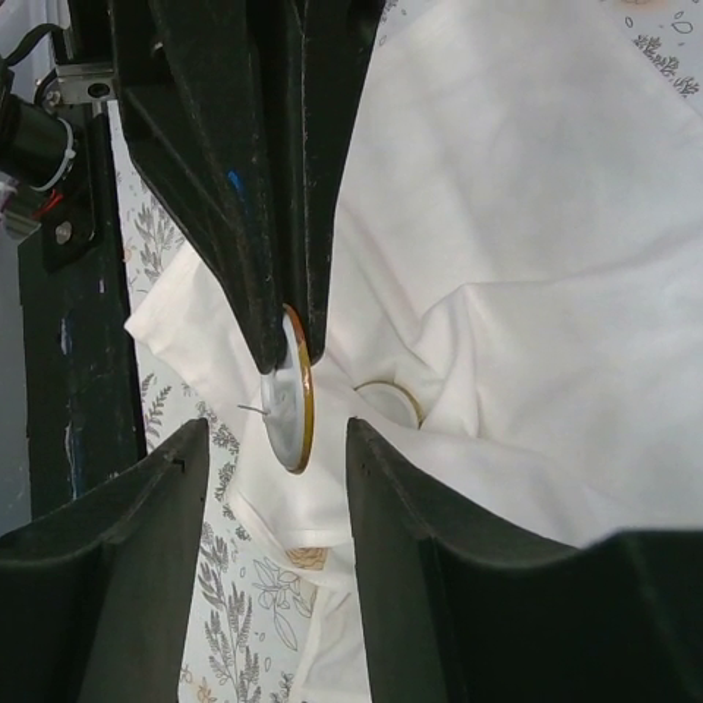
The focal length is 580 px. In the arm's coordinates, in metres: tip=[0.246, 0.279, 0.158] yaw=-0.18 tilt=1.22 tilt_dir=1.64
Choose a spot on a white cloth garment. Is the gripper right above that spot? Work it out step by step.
White cloth garment: at (542, 245)
Where the gripper would land: (276, 431)
Gap right in the image ≈ 0.050 m
Gap up in the image ≈ 0.098 m
Image right, in the arm's axes = (cos(yaw), sin(yaw)) = (cos(-0.18), sin(-0.18)) = (0.984, -0.179)
Image up, in the arm's axes = (-sin(yaw), cos(yaw)) = (0.179, 0.984)
Move = gap right × image right + gap up × image up = 0.050 × (0.984, -0.179) + 0.098 × (0.179, 0.984) = (0.067, 0.087) m
Target = tip + move = (0.246, 0.279) + (0.067, 0.087) = (0.313, 0.366) m
Distance to move = √(0.067² + 0.087²) = 0.110 m
Lined up (within 0.02 m)? 0.110 ≥ 0.02, so no
